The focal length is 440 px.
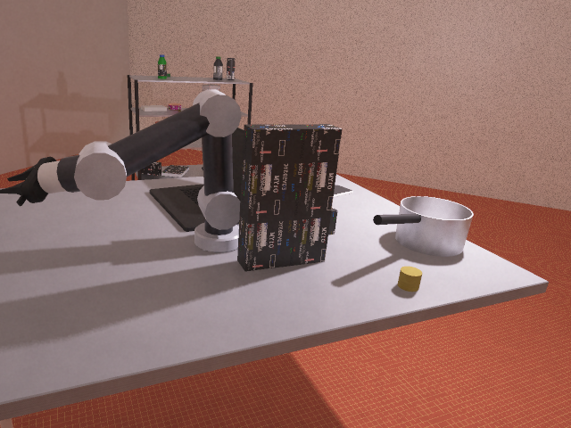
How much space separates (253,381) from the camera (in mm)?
1726

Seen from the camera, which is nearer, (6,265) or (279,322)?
(279,322)

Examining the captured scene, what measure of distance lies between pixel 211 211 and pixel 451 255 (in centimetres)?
58.5

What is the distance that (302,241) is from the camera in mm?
962

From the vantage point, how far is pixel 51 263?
0.886 meters

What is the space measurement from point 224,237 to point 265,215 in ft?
0.482

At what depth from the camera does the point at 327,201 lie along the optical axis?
95.2cm

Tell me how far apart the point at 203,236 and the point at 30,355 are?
1.446 ft

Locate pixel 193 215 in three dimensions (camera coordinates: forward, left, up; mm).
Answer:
(1169, 247, -4)

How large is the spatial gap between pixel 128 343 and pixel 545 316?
2.357 metres

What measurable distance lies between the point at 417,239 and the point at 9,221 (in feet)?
3.307

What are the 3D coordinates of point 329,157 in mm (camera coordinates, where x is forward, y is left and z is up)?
(914, -89, 116)

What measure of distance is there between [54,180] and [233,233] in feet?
1.316

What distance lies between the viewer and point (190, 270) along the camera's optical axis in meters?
0.913

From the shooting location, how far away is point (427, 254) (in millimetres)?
1094

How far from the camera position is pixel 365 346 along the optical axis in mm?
2005

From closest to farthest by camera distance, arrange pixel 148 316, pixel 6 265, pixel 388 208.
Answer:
pixel 148 316
pixel 6 265
pixel 388 208

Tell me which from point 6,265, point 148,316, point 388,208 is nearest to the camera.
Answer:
point 148,316

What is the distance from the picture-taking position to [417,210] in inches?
48.11

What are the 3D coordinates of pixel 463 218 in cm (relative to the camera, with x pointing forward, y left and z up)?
(116.2, -45.0, -1.0)

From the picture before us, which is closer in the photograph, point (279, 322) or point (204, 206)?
point (279, 322)

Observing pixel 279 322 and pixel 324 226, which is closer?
pixel 279 322

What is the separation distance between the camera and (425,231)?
1.078 m
